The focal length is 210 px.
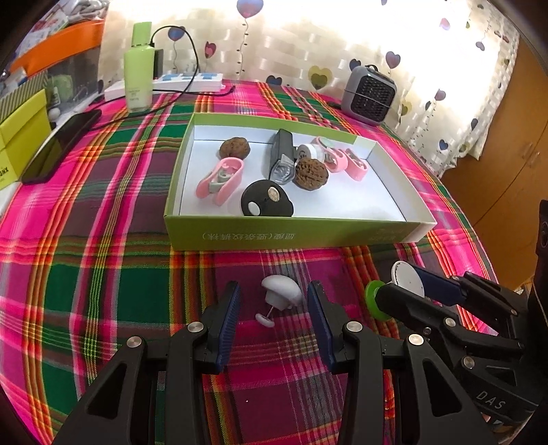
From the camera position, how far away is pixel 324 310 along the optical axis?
8.9cm

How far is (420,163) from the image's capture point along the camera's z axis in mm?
372

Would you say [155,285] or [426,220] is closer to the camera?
[155,285]

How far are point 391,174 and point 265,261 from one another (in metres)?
0.202

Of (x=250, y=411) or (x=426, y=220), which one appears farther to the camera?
(x=426, y=220)

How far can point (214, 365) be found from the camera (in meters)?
0.064

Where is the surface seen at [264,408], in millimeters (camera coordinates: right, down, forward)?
(-5, 98, 88)

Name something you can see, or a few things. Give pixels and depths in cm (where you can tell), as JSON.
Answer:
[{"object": "black flashlight", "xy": [281, 156], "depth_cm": 17.7}, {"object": "pale green bottle", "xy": [138, 68]}, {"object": "power strip", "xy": [205, 84], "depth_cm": 31.2}, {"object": "phone", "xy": [61, 145]}, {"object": "white mushroom-shaped knob", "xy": [281, 296], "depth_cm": 11.2}, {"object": "green-walled cardboard tray", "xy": [291, 236], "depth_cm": 13.9}]

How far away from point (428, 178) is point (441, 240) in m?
0.188

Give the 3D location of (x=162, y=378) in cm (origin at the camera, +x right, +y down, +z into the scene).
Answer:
(-6.3, 8.2, 8.6)

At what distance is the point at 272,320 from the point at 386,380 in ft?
0.322

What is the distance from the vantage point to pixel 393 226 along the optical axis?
0.154 metres

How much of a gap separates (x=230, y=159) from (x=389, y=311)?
0.168m

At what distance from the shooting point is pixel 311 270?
5.88 inches

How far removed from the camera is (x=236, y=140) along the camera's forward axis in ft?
0.600

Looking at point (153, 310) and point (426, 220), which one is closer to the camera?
point (153, 310)

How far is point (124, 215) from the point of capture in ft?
0.451

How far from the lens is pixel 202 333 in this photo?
73 mm
